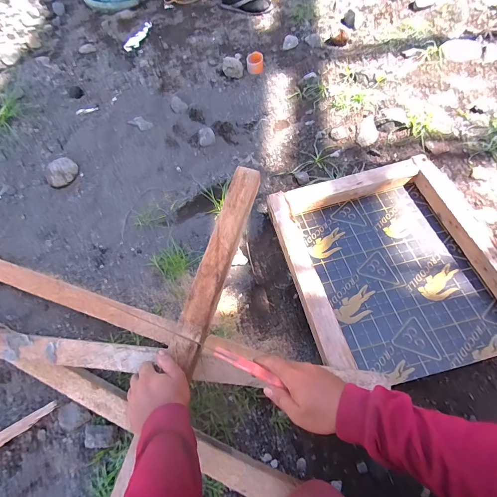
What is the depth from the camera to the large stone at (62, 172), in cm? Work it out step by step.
Edges: (45, 172), (79, 172)
Real size across the view ≈ 10.2 cm
Apparent size = 79 - 45 = 34 px
Focal length ≈ 310 px
Depth = focal length · real size / apparent size = 310 · 10.2 / 34 = 93.0 cm
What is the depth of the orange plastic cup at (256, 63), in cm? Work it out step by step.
Edges: (255, 51), (255, 75)
Real size across the view ≈ 9.2 cm
Apparent size = 75 - 51 = 24 px
Depth = focal length · real size / apparent size = 310 · 9.2 / 24 = 118.8 cm
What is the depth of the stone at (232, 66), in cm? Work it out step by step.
Edges: (232, 56), (232, 78)
Real size across the view ≈ 8.4 cm
Apparent size = 78 - 56 = 22 px
Depth = focal length · real size / apparent size = 310 · 8.4 / 22 = 118.4 cm
